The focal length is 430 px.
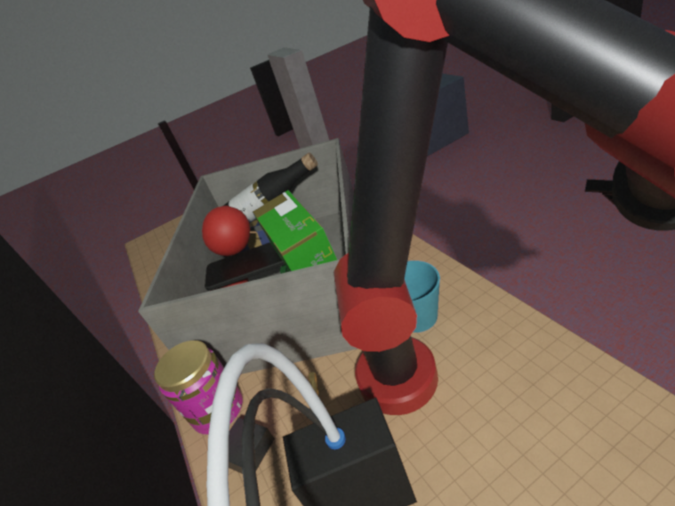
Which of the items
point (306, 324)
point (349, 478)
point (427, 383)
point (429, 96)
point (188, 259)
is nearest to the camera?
point (429, 96)

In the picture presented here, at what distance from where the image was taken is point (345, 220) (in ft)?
2.06

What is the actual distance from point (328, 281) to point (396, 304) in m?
0.15

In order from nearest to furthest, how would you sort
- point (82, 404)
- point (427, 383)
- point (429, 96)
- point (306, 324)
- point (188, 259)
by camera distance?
point (429, 96) < point (427, 383) < point (306, 324) < point (188, 259) < point (82, 404)

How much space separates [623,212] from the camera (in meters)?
0.38

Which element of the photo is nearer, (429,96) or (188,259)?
(429,96)

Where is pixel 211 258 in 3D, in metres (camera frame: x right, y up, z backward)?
(-0.247, -0.010, -0.850)

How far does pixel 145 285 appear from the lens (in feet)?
3.16

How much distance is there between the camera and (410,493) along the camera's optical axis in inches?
17.88

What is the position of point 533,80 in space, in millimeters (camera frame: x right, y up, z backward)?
(128, 113, -280)

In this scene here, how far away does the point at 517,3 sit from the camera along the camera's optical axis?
26.3 centimetres

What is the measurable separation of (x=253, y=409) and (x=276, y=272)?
60.2cm

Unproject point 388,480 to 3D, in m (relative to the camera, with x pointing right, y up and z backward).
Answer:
(0.050, -0.225, -0.428)

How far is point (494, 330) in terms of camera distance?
617mm

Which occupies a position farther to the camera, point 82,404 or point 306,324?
point 82,404

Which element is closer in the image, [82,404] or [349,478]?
[349,478]

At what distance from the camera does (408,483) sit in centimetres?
44.2

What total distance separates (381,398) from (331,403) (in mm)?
89

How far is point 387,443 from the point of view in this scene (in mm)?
399

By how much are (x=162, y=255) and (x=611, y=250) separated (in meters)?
1.50

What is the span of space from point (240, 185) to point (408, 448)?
2.051 feet

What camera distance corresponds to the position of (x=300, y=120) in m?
2.73

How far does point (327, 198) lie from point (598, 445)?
25.93 inches
